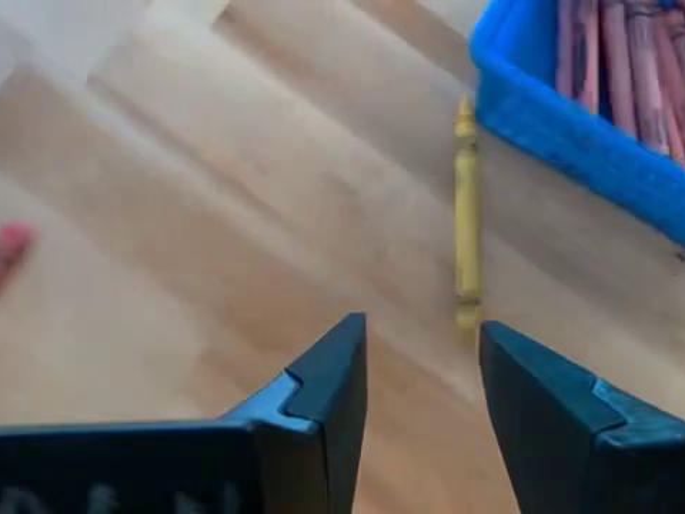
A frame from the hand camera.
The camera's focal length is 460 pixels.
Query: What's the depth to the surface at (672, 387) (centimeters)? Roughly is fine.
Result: Around 17 centimeters.
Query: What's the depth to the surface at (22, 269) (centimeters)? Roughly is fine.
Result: Around 18 centimeters.
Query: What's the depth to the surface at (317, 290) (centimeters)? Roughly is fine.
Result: Around 18 centimeters.
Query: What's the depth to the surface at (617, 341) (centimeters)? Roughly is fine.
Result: Around 18 centimeters.
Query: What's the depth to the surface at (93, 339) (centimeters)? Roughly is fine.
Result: Around 18 centimeters.
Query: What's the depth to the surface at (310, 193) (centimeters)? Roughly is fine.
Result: Around 18 centimeters.
